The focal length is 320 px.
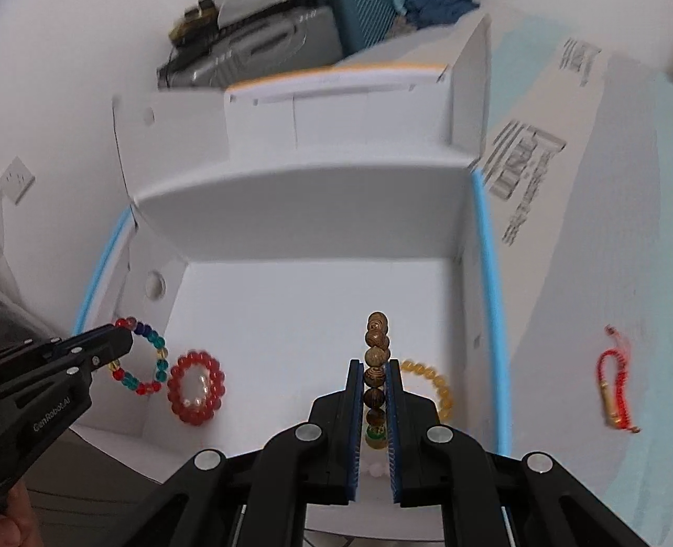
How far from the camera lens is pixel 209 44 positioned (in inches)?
22.94

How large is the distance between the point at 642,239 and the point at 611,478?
0.962ft

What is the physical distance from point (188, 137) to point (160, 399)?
329mm

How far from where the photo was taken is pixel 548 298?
0.262 meters

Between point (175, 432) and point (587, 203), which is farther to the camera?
point (587, 203)

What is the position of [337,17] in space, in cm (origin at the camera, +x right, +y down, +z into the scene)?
(-2.5, -70.8, 68.7)

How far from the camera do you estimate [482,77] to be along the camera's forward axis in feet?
0.619

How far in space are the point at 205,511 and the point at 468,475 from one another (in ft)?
0.181

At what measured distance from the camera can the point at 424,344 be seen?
0.884 feet

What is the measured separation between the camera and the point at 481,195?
7.68 inches

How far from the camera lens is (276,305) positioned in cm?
32.7

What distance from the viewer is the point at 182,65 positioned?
0.576m

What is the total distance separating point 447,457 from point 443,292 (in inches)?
9.56

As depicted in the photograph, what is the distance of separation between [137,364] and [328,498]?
0.327 metres

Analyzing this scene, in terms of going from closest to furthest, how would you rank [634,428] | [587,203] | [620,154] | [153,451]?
[634,428] < [153,451] < [587,203] < [620,154]

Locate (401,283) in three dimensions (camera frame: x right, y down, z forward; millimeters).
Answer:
(63, 9, 307)

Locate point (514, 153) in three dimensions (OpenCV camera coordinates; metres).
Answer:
(0.247, -0.176, 0.387)

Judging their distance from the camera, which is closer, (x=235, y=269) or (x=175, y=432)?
(x=175, y=432)

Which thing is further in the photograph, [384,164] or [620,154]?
[620,154]

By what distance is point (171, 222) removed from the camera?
32.0cm

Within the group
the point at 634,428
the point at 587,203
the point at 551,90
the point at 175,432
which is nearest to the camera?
the point at 634,428

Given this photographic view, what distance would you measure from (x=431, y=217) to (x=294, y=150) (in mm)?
284

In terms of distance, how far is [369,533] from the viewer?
112 mm
